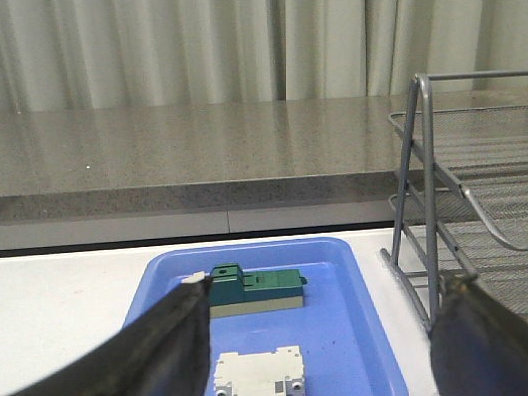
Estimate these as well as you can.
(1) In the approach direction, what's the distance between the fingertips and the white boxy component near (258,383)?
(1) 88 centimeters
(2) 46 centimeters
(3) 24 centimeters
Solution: 3
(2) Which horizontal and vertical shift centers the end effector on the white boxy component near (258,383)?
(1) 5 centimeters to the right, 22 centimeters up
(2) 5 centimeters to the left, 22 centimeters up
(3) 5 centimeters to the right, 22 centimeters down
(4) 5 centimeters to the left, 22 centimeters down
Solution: 4
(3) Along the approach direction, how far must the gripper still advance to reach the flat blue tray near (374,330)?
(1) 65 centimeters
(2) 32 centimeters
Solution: 2
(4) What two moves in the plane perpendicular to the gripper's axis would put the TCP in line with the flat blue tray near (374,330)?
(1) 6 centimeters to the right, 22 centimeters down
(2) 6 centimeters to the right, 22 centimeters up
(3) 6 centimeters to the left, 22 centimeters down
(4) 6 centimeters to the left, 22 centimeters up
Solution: 1
